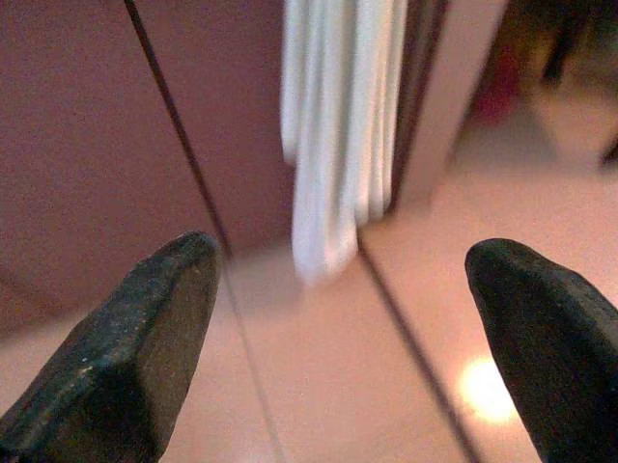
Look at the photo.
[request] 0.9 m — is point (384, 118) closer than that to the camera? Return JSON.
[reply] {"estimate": true}
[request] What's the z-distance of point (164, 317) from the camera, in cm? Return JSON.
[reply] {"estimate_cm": 6.5}
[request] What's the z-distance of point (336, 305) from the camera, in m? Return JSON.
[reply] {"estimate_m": 0.812}
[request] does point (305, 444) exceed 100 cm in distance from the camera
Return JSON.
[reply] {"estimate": false}
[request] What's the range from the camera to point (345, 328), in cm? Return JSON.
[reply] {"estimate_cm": 78.9}
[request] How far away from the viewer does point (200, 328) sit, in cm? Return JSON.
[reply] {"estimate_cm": 8.4}
